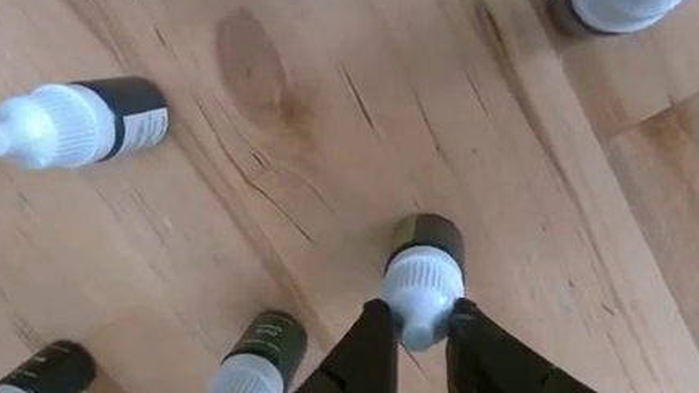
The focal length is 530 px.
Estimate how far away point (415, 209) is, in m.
0.139
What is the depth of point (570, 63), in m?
0.122
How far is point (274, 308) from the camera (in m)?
0.154
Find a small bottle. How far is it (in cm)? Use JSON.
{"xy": [80, 123], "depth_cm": 10.8}
